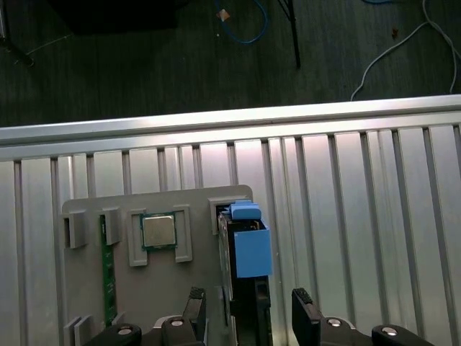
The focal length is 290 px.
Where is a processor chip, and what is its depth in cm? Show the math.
Location: (159, 231)
Edge pixels: (157, 214), (160, 248)
Apparent size = √((160 − 157)² + (248 − 214)²) = 34 px
Physical size ≈ 3.6 cm
Distance = focal length × physical size ÷ apparent size = 290 × 3.6 ÷ 34 = 30.7 cm
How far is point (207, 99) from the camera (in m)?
1.159
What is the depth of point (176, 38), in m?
1.177
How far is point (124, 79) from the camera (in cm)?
114.7
